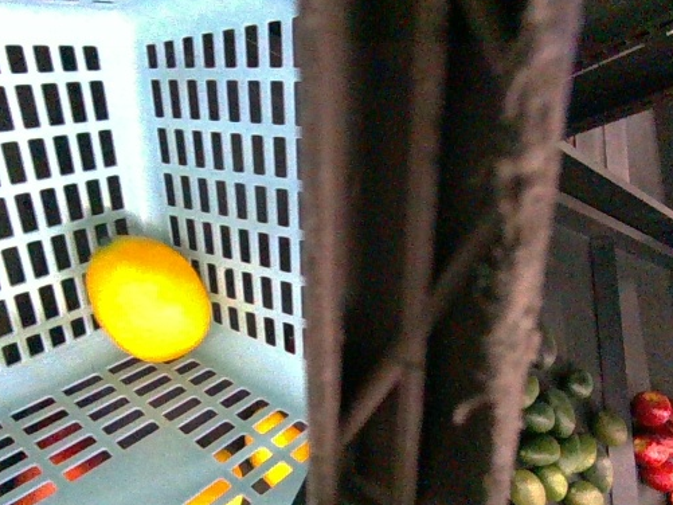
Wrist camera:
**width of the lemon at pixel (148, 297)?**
5.9 centimeters.

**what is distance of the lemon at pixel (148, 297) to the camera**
28.4 centimeters.

